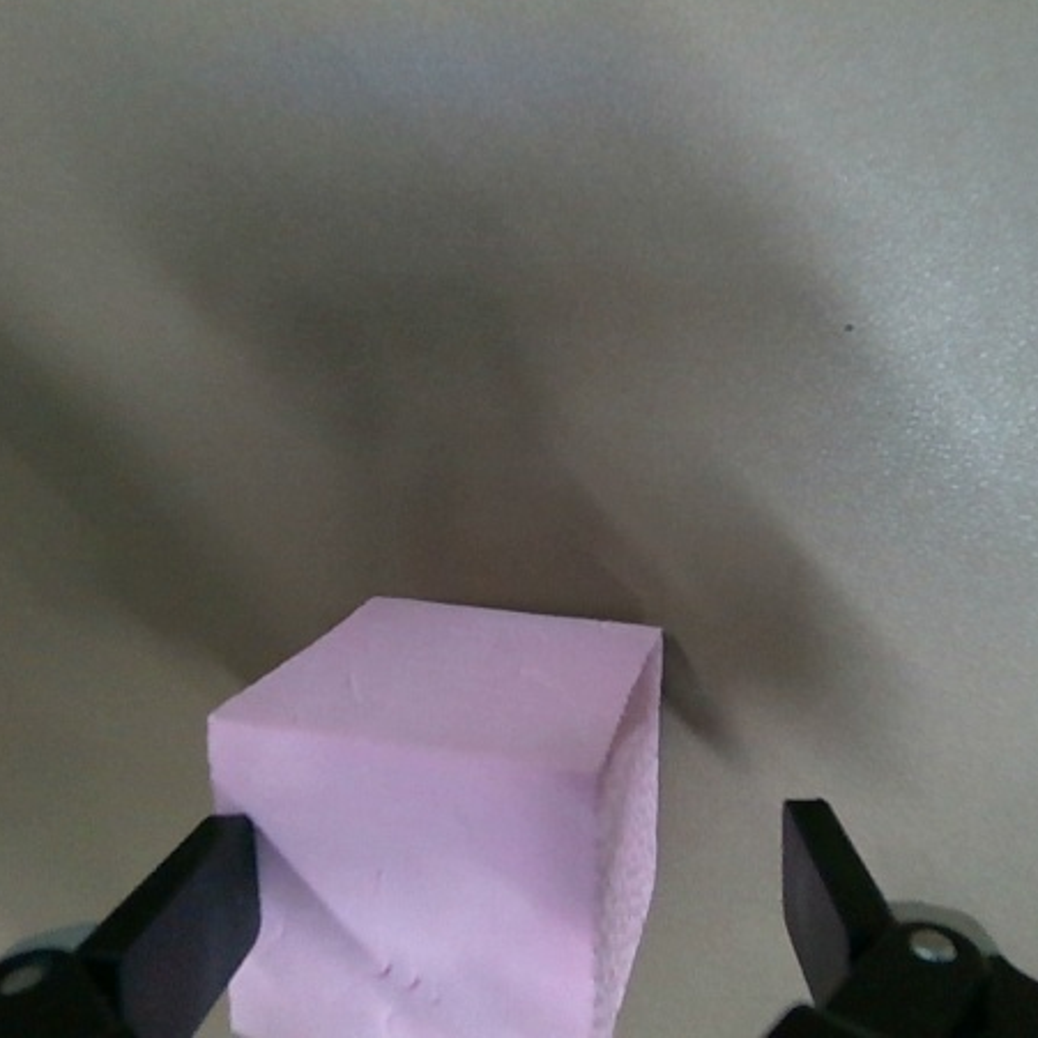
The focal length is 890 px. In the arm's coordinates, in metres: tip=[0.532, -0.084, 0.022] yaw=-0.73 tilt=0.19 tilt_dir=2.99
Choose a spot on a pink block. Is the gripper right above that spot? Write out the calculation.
Pink block: pixel (440, 772)
Where the gripper would land: (522, 813)
Offset right in the image: about -0.005 m
Offset up in the image: about 0.026 m
Image right, in the arm's axes = (cos(yaw), sin(yaw)) = (cos(-0.73), sin(-0.73)) = (0.745, -0.667)
Image up, in the arm's axes = (-sin(yaw), cos(yaw)) = (0.667, 0.745)
Move = offset right * image right + offset up * image up = -0.005 * (0.745, -0.667) + 0.026 * (0.667, 0.745) = (0.014, 0.023) m
New position = tip + move = (0.532, -0.084) + (0.014, 0.023) = (0.546, -0.061) m
Length of the move = sqrt(0.014^2 + 0.023^2) = 0.027 m
Lined up (within 0.02 m)? 0.027 >= 0.02, so no
